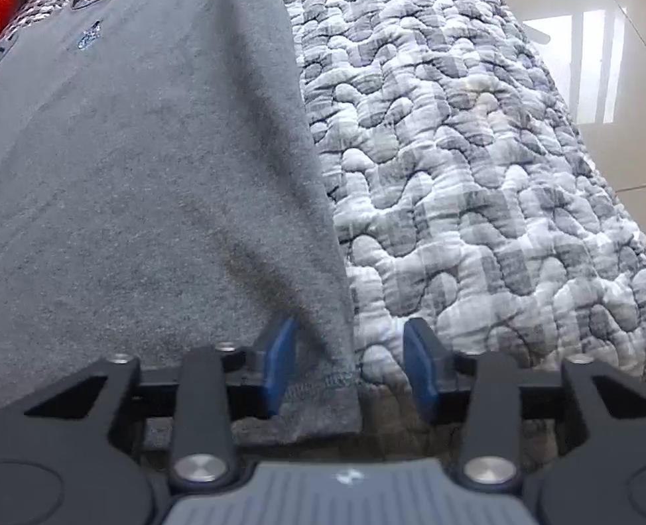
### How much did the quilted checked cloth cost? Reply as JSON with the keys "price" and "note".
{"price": null, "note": "The price can't be told from the photo."}

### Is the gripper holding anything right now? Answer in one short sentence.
No, its jaws are open with nothing gripped between them.

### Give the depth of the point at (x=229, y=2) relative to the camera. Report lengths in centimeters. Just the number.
30.8

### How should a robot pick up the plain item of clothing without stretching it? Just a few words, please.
Pinch an edge gently and lift slowly.

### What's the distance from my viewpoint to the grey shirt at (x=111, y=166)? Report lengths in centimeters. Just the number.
28.5

